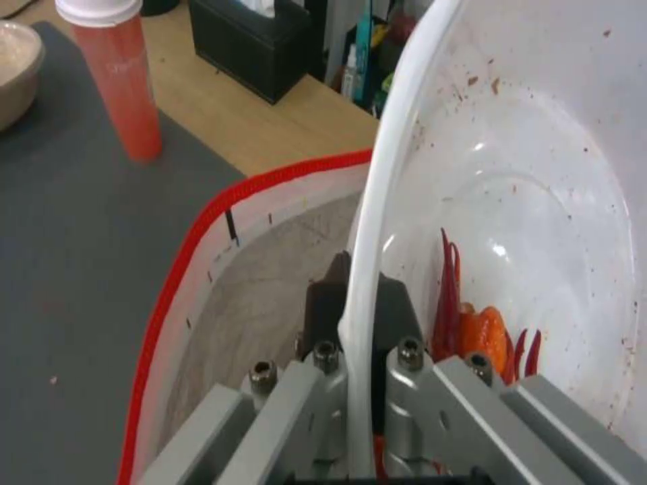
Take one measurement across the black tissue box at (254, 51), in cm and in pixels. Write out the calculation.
Real size ~ 23.6 cm
Endpoints: (196, 51), (313, 51)
Size in pixels = 313 - 196 = 117 px
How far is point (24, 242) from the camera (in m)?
0.43
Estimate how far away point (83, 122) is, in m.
0.54
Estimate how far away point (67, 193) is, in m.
0.47
